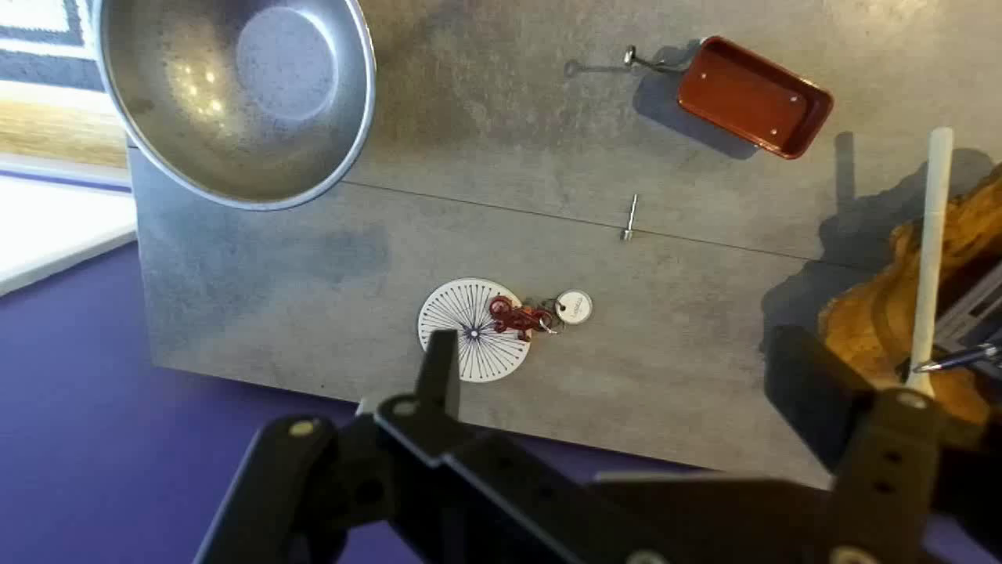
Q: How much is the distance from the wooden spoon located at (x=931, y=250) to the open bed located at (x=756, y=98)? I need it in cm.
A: 15.4
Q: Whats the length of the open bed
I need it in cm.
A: 9.9
